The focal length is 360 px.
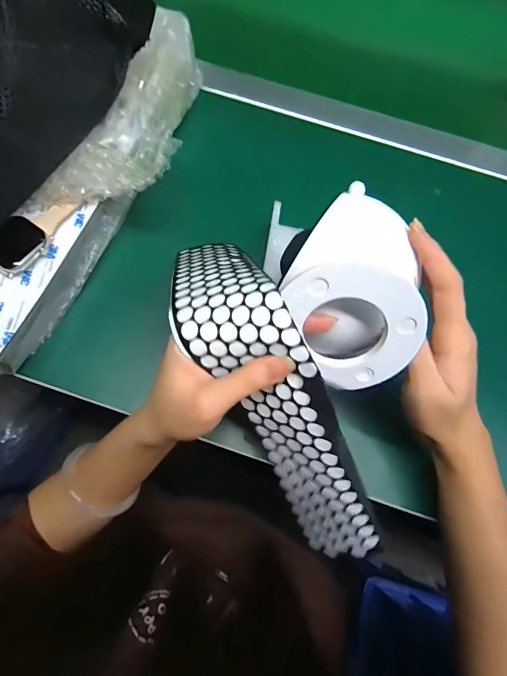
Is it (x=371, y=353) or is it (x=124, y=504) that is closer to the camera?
(x=371, y=353)

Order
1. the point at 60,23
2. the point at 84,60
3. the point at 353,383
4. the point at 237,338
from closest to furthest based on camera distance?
the point at 237,338 → the point at 353,383 → the point at 60,23 → the point at 84,60

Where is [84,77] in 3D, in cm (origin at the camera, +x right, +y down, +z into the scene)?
(-13.7, -21.2, 29.4)

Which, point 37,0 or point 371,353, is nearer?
point 371,353

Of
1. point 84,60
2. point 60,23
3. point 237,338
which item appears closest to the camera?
point 237,338

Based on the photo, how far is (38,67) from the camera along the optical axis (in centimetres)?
26.6

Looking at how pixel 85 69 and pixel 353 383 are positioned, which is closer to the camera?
pixel 353 383

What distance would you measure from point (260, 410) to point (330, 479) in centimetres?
6.0

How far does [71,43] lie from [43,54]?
2.4 centimetres

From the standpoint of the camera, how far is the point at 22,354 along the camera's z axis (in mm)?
282

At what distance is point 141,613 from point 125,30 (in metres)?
0.440

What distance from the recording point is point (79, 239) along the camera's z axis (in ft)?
0.956

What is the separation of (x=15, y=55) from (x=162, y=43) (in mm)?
123

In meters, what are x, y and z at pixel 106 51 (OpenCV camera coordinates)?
(-0.119, -0.234, 0.294)

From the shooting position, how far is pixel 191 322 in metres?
0.198

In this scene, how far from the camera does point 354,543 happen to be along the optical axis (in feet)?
0.781

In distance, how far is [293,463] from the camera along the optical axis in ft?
0.752

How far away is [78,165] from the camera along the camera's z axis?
0.947 ft

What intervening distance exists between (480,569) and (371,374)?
0.146 meters

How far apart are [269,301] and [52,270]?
191 mm

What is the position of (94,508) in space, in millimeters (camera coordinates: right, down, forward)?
(-125, 134, 283)

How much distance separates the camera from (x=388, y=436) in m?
0.314

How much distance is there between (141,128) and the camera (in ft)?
1.012
